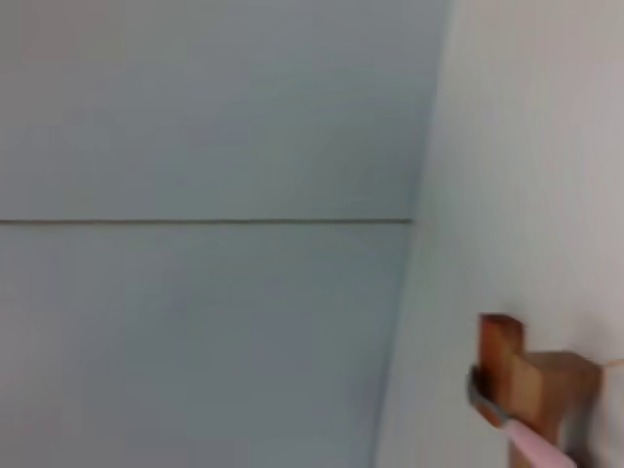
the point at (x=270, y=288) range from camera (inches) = 23.8
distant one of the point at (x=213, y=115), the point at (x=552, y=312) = point at (x=213, y=115)
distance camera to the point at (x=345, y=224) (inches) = 23.0
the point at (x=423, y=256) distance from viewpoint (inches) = 21.9
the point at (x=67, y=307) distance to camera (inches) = 23.4
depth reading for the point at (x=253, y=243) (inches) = 22.9
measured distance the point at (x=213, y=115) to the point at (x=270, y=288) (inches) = 7.3
